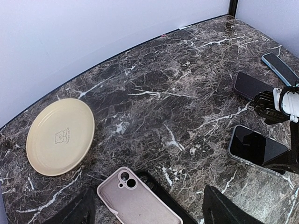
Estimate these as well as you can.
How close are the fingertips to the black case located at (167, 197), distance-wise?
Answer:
7.4 in
